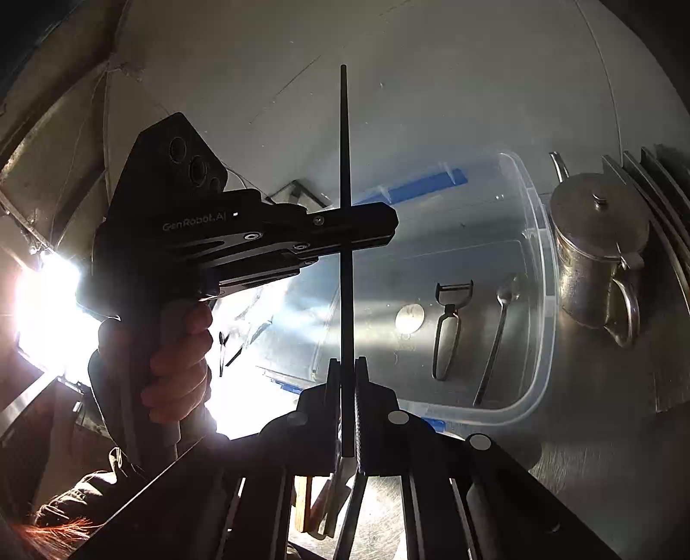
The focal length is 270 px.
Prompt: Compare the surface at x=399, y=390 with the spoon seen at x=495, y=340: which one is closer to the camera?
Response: spoon seen at x=495, y=340

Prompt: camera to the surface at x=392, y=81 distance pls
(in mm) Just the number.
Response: 229

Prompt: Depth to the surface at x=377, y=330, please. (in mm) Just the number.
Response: 457

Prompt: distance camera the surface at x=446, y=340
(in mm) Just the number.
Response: 363

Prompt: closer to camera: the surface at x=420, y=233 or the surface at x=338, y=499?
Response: surface at x=338, y=499

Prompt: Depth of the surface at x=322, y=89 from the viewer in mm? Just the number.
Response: 263

